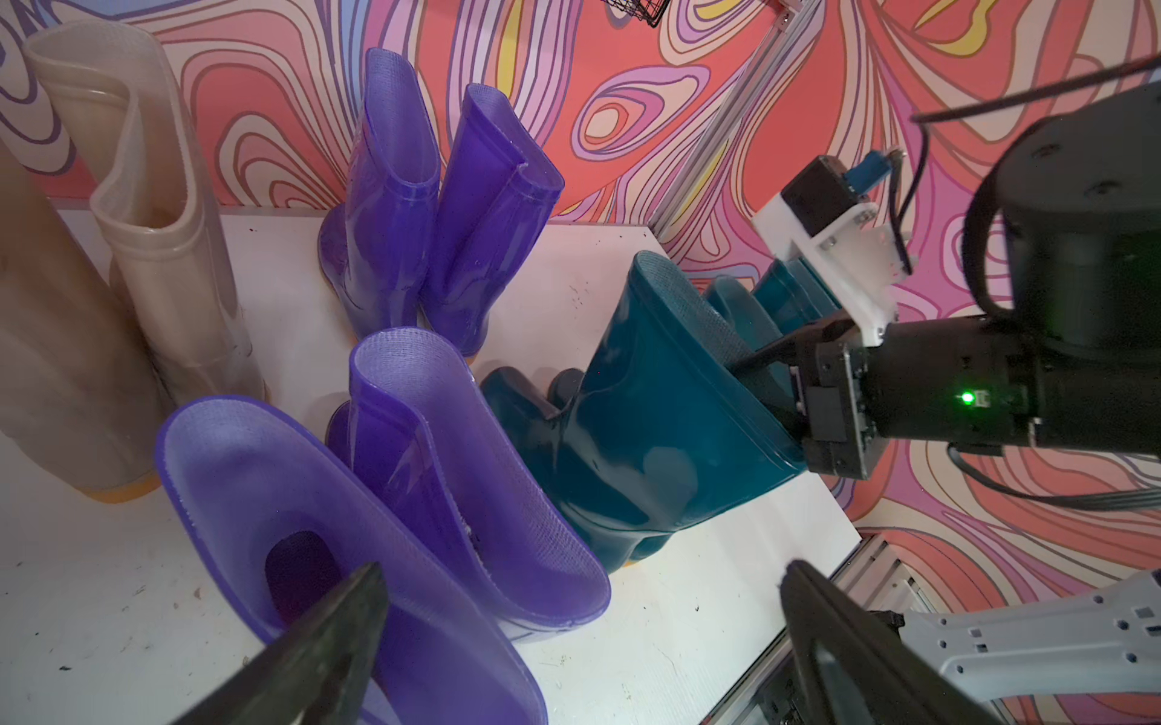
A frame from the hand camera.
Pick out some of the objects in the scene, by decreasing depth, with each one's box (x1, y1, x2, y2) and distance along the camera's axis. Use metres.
purple rubber boot: [421, 84, 564, 356], 0.365 m
purple rubber boot: [319, 48, 441, 338], 0.331 m
beige rubber boot: [23, 20, 264, 404], 0.215 m

